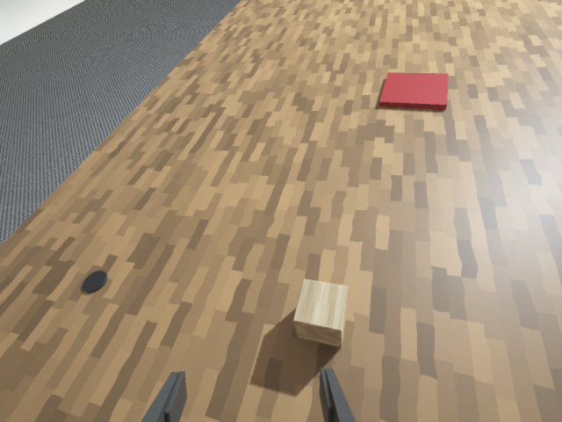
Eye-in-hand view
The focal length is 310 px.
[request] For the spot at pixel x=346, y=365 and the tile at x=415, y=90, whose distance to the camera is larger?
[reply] Of the spot at pixel x=346, y=365 and the tile at x=415, y=90, the camera is farther from the tile at x=415, y=90.
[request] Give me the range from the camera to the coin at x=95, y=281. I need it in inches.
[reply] The coin at x=95, y=281 has a depth from the camera of 10.2 in.
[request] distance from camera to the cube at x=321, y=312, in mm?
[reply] The estimated depth of the cube at x=321, y=312 from the camera is 185 mm.
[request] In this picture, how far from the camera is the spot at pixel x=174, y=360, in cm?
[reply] In this image, the depth of the spot at pixel x=174, y=360 is roughly 20.8 cm.
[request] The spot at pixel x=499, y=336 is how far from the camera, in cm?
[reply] From the lens, the spot at pixel x=499, y=336 is about 18.8 cm away.
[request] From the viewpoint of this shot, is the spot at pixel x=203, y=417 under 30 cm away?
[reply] Yep
